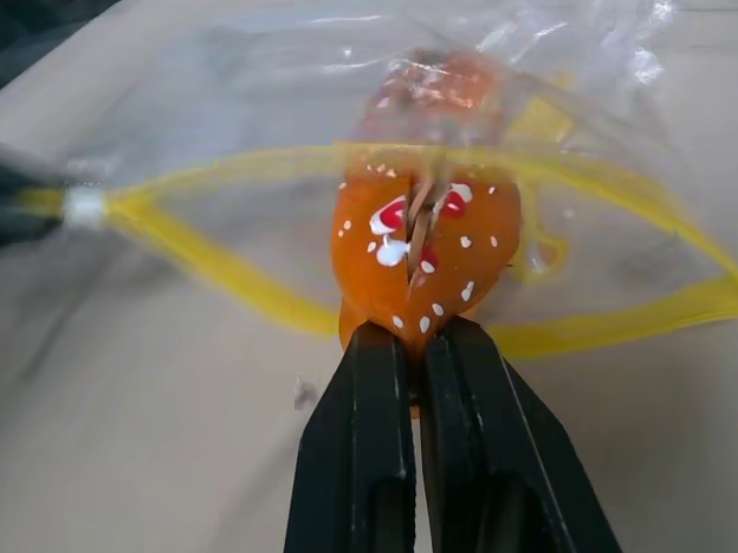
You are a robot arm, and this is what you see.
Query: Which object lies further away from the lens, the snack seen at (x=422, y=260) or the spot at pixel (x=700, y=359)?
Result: spot at pixel (x=700, y=359)
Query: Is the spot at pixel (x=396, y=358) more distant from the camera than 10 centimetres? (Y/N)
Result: N.
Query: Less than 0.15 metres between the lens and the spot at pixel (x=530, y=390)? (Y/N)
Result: Y.
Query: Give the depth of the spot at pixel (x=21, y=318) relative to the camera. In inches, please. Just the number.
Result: 8.8
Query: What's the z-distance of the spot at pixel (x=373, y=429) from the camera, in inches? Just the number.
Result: 2.4
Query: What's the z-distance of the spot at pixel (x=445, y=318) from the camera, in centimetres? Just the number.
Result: 8.2
